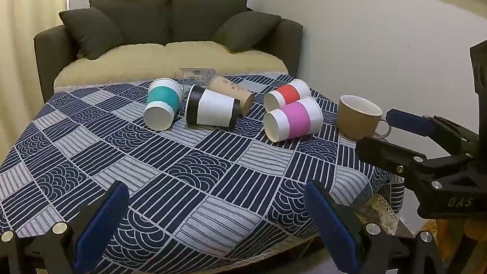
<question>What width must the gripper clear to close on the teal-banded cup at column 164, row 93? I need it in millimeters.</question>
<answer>It measures about 58 mm.</answer>
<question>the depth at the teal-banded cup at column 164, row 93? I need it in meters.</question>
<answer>It's about 0.39 m away.</answer>
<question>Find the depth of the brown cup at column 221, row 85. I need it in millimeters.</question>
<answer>It's about 447 mm away.</answer>
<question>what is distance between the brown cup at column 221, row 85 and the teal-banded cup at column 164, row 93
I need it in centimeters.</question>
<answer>My estimate is 12 cm.</answer>
